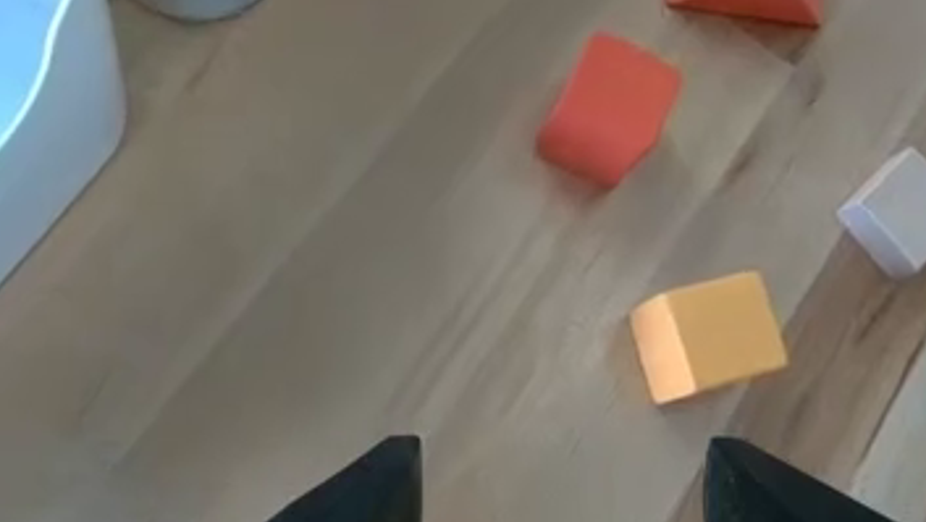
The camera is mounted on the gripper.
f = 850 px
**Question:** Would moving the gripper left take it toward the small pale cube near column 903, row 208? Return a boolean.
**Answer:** false

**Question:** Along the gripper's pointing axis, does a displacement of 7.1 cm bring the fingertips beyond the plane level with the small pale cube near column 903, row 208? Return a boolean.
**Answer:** false

